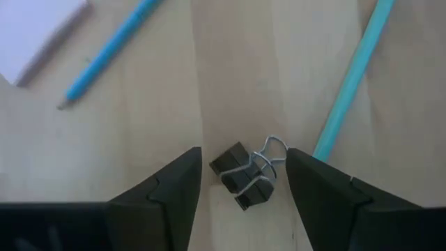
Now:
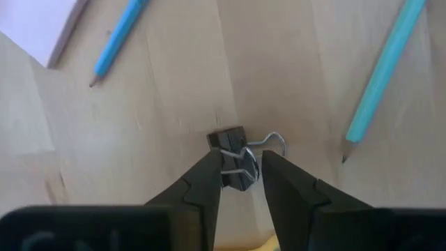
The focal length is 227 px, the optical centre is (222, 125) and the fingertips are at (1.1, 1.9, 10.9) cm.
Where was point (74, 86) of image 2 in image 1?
[41, 107]
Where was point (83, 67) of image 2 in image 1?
[55, 90]
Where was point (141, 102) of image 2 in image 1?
[110, 129]
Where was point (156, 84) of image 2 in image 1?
[127, 112]
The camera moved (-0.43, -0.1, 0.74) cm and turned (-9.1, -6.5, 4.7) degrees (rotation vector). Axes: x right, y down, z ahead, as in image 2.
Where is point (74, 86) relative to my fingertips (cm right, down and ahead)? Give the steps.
Match in image 1: (41, 107)
Lens distortion: small
Corrected for the turn = (41, 107) rotated by (9.1, 6.5, -4.7) degrees = (75, 86)
Parallax in x = 75 − 74 = 1 px, too small to triangulate
Depth ≈ 15.2 cm
Right of the camera = (x − centre x) × depth / focal length = (74 − 222) × 15.2 / 227 = -9.9 cm
Down from the camera = (y − centre y) × depth / focal length = (86 − 125) × 15.2 / 227 = -2.6 cm
Offset = (right, down, depth) − fingertips = (-9.9, -2.6, 15.2) − (1.1, 1.9, 10.9) = (-11.0, -4.5, 4.3) cm
Would the fingertips close on that exact spot? no
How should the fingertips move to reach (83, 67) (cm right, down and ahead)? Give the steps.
Match in image 1: (55, 90)
Lens distortion: small
Corrected for the turn = (55, 90) rotated by (9.1, 6.5, -4.7) degrees = (84, 68)
Parallax in x = 84 − 83 = 1 px, too small to triangulate
Depth ≈ 14.8 cm
Right of the camera = (x − centre x) × depth / focal length = (83 − 222) × 14.8 / 227 = -9.1 cm
Down from the camera = (y − centre y) × depth / focal length = (67 − 125) × 14.8 / 227 = -3.8 cm
Offset = (right, down, depth) − fingertips = (-9.1, -3.8, 14.8) − (1.1, 1.9, 10.9) = (-10.2, -5.7, 3.9) cm
Would the fingertips close on that exact spot? no
